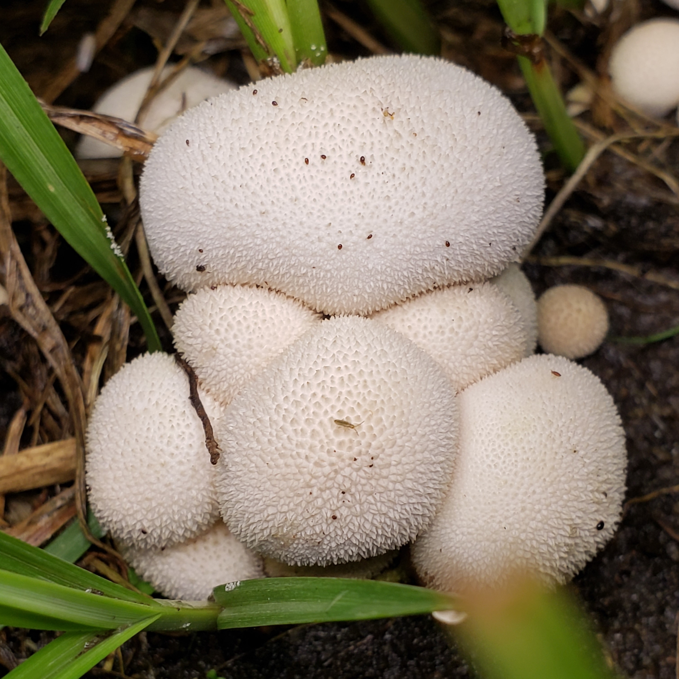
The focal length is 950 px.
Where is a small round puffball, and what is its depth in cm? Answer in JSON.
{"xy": [337, 447], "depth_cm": 10.9}
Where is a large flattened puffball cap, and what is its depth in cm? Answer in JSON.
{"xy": [344, 185], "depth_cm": 11.6}
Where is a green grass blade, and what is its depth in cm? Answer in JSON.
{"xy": [321, 600], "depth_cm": 10.8}
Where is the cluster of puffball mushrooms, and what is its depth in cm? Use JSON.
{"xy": [355, 345], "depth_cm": 11.5}
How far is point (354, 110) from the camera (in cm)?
11.8
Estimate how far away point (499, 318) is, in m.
0.13
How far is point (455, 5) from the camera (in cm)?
15.9
